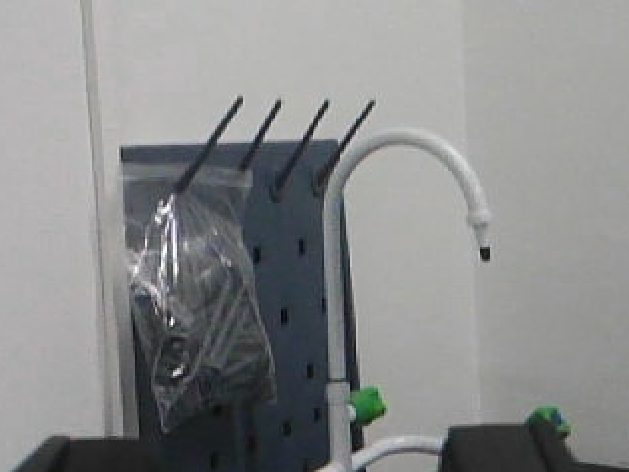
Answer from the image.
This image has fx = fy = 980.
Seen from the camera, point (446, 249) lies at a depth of 1.58 m.
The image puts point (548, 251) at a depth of 1.58 m.
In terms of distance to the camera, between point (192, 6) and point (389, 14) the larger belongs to point (389, 14).
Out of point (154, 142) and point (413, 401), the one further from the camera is point (413, 401).
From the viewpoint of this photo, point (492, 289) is 1.64 m away.
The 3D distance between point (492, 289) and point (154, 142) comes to 0.78 m.
